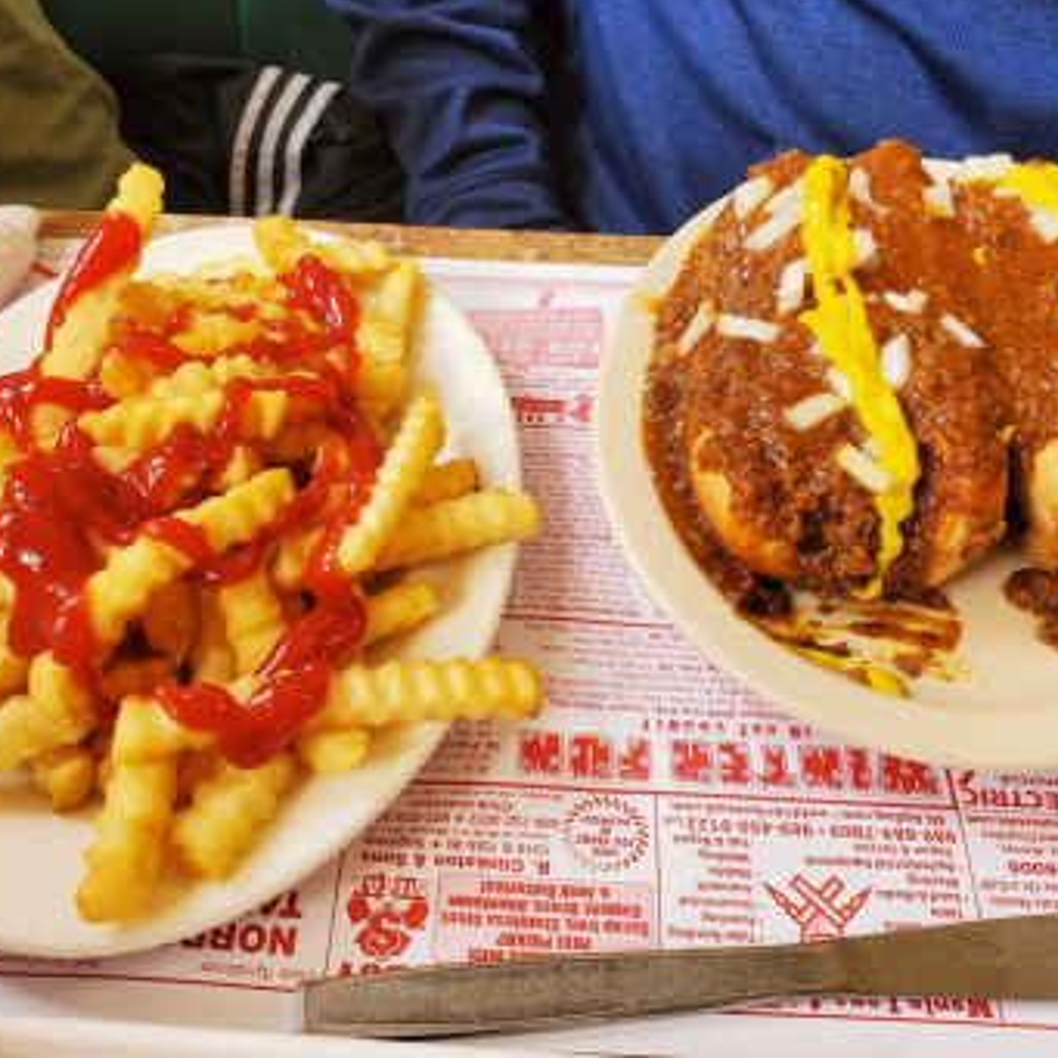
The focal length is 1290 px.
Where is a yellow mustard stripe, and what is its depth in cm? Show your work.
Position in the image: (854, 349)
Edges: (814, 159), (879, 594)
Size in the image = sqrt((879 - 814)^2 + (594 - 159)^2) = 440 px
Real size ≈ 10.7 cm
Distance from the camera = focal length * real size / size in the image = 1290 * 10.7 / 440 = 31.4 cm
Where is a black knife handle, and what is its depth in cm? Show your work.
Position in the image: (563, 988)
Edges: (296, 1013), (842, 969)
Size in the image = sqrt((842 - 296)^2 + (1013 - 969)^2) = 548 px
Real size ≈ 11.0 cm
Distance from the camera = focal length * real size / size in the image = 1290 * 11.0 / 548 = 25.9 cm
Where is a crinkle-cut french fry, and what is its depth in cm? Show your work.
Position in the image: (355, 702)
Edges: (116, 733), (538, 681)
Size in the image = sqrt((538 - 116)^2 + (733 - 681)^2) = 425 px
Real size ≈ 8.8 cm
Distance from the camera = focal length * real size / size in the image = 1290 * 8.8 / 425 = 26.7 cm
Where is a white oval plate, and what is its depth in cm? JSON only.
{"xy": [997, 634], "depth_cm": 31.0}
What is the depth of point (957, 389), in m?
0.306
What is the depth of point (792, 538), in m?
0.298
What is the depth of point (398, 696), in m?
0.266
